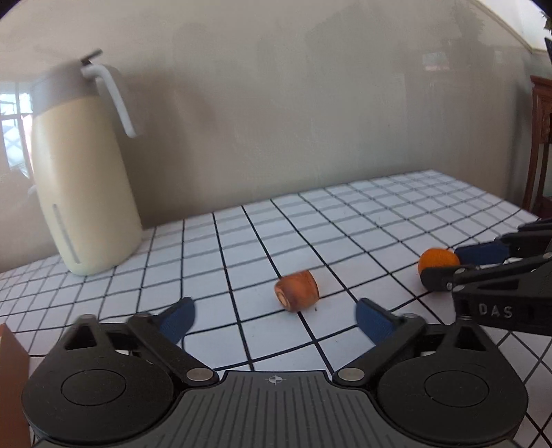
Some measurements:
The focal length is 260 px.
<question>Camera distance of the spot at x=123, y=94?</question>
<answer>22.2 centimetres</answer>
<question>Which is more close to camera, the spot at x=197, y=303 or the spot at x=239, y=252?</question>
<answer>the spot at x=197, y=303</answer>
<question>In this photo, does the spot at x=118, y=195 lie less than 13 centimetres from the point the shot was taken from? Answer yes or no.</question>
<answer>no</answer>
<question>Which has the larger depth value, the spot at x=298, y=61 or the spot at x=101, y=168?</question>
<answer>the spot at x=298, y=61</answer>
